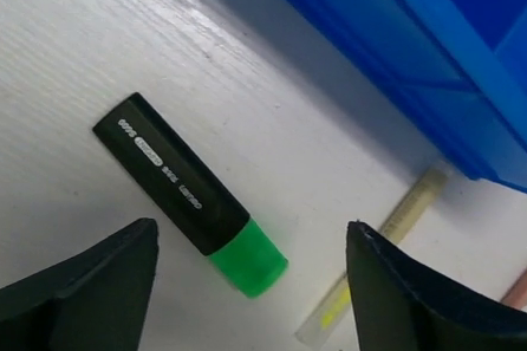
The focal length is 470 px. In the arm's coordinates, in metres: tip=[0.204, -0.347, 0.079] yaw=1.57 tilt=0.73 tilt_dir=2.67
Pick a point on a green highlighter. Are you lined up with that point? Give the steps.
Green highlighter: at (187, 195)
Going straight down, the gripper lands at: (208, 189)
Error right in the image ≈ -0.009 m
Error up in the image ≈ -0.002 m
Image right, in the arm's axes = (cos(yaw), sin(yaw)) = (cos(1.57), sin(1.57)) = (0.001, 1.000)
Image up, in the arm's axes = (-sin(yaw), cos(yaw)) = (-1.000, 0.001)
Move = error right * image right + error up * image up = -0.009 * (0.001, 1.000) + (-0.002) * (-1.000, 0.001) = (0.002, -0.009) m
Goal = tip + move = (0.204, -0.347) + (0.002, -0.009) = (0.206, -0.356) m
Distance to move = sqrt(0.002^2 + (-0.009)^2) = 0.009 m
Lined up (within 0.02 m)? 0.009 < 0.02, so yes
